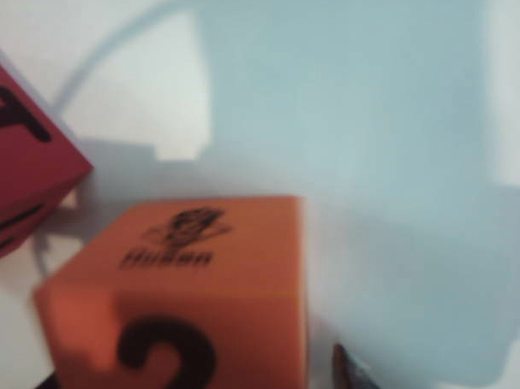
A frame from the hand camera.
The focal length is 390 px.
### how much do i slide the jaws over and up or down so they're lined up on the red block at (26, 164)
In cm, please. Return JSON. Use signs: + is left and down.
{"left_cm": 5.2, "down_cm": -3.5}

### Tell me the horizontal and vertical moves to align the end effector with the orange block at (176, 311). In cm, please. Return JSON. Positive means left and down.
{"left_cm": 0.4, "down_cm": -2.8}

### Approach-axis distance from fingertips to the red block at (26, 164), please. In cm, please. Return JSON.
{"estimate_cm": 3.2}

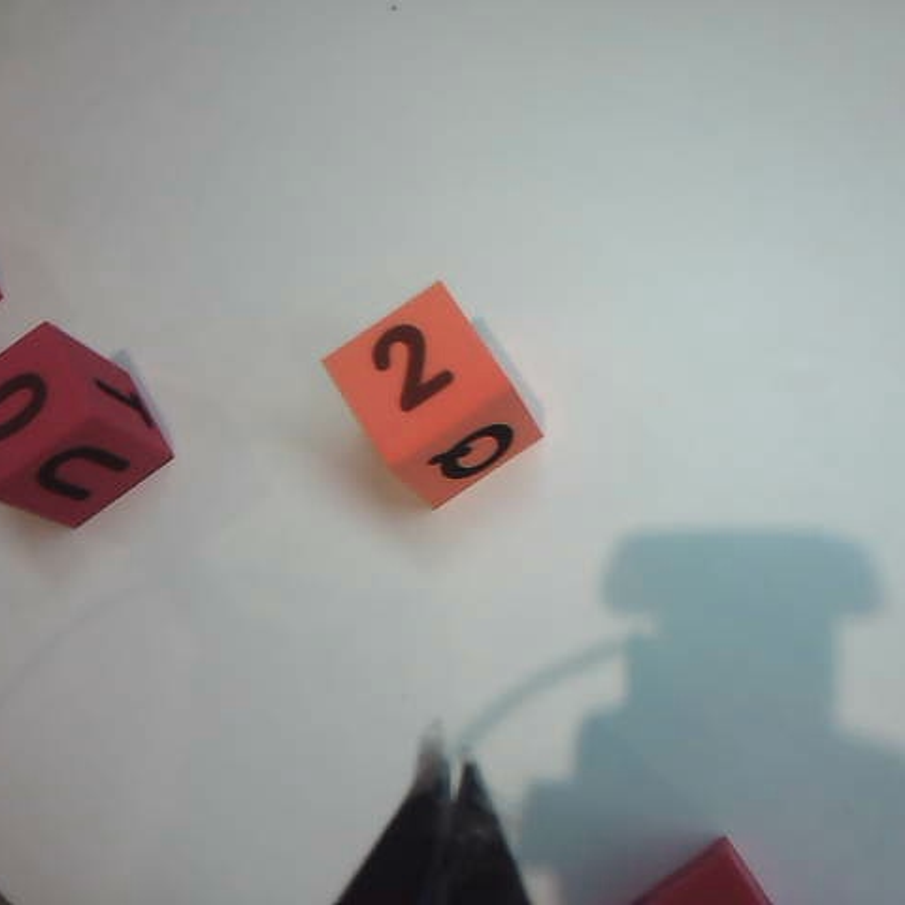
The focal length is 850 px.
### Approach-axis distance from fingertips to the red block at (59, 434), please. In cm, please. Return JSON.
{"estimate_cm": 20.4}

